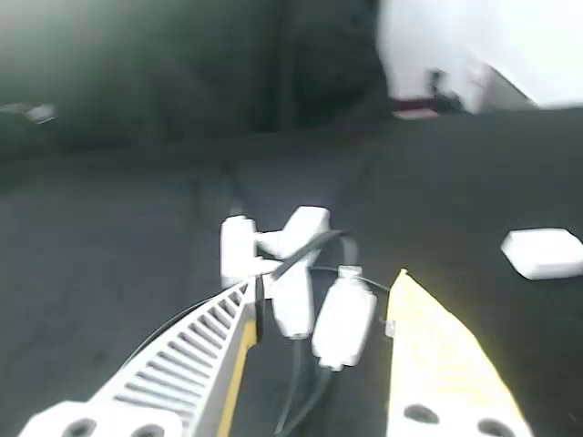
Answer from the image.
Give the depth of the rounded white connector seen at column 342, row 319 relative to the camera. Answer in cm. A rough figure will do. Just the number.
27
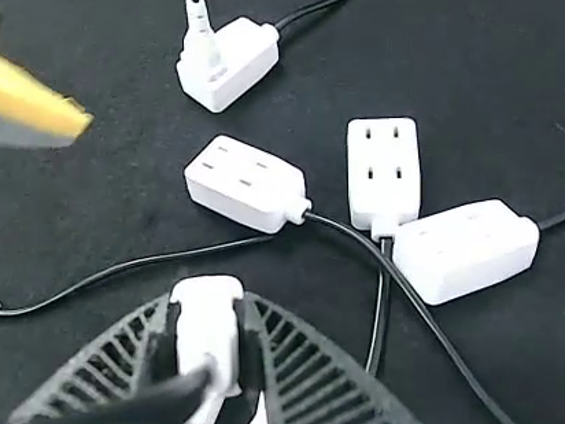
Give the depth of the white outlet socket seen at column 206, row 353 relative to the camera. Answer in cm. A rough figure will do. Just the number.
12
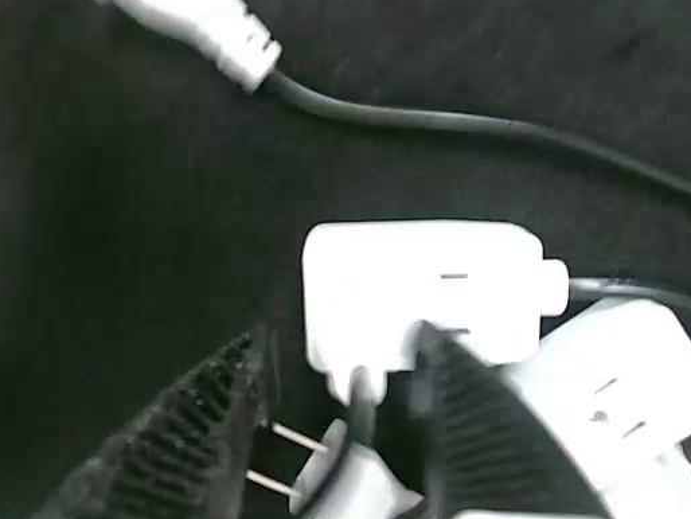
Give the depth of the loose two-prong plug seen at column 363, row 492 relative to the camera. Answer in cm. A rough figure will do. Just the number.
14
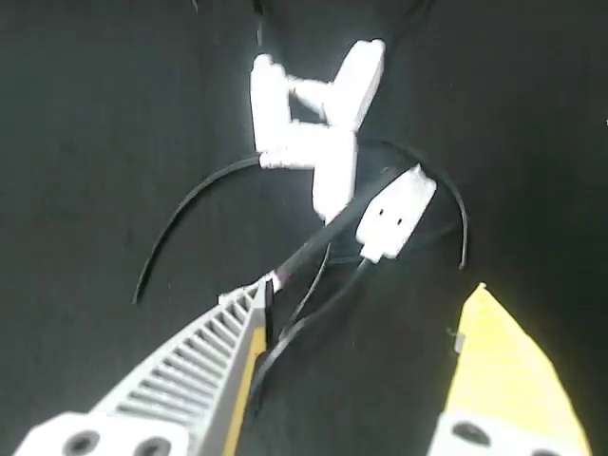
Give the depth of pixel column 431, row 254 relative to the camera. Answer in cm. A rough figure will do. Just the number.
27
